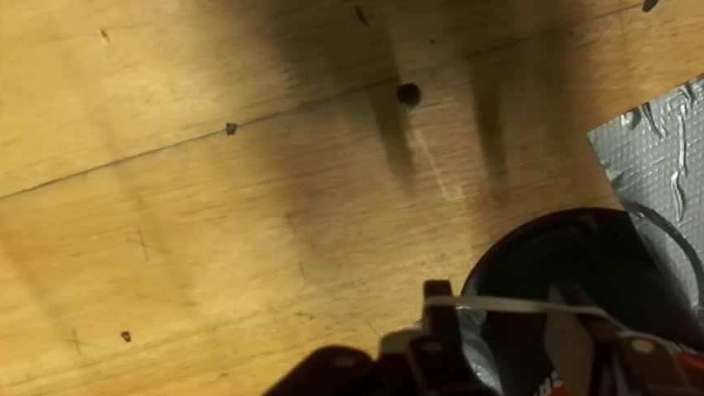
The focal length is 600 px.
### Please report the distance between the lens and the spot at (76, 105).
239 mm

### Could you work out the distance between the spot at (566, 184) and the spot at (76, 105)?
195 mm

### please estimate depth for the spot at (566, 184)
243 mm

